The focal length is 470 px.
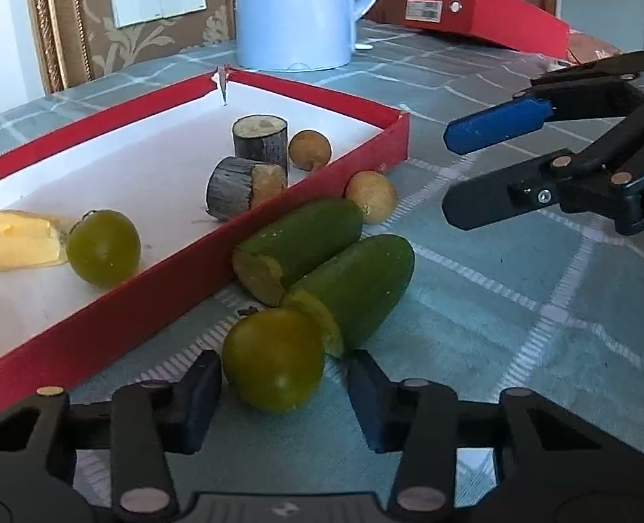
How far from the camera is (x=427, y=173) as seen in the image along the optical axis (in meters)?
0.31

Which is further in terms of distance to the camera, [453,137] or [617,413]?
[453,137]

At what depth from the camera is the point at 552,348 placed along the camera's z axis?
0.597 ft

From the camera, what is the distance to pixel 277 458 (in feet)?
0.47

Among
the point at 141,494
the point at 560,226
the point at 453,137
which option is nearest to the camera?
the point at 141,494

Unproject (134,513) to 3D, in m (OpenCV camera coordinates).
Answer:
(-0.025, 0.035, 0.055)

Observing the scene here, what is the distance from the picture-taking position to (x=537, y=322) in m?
0.20

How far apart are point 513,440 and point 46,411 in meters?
0.09

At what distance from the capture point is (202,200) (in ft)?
0.89

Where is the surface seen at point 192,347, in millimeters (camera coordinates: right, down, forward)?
(-52, 35, 183)

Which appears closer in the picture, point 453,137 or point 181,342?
point 181,342

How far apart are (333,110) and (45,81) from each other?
471 millimetres

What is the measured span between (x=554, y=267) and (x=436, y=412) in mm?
173

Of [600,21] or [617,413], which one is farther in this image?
[600,21]

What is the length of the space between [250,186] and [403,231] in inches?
3.43

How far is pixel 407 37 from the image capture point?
732 millimetres

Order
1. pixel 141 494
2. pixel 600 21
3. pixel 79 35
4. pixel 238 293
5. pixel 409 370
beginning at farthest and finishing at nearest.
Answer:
pixel 600 21
pixel 79 35
pixel 238 293
pixel 409 370
pixel 141 494

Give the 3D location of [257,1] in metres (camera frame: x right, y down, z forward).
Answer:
(-0.073, -0.310, 0.500)

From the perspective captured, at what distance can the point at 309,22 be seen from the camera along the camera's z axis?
20.13 inches

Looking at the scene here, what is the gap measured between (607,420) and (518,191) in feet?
0.31

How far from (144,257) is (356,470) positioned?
148 millimetres

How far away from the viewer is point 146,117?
0.34m

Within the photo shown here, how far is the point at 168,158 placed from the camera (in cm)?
31.7
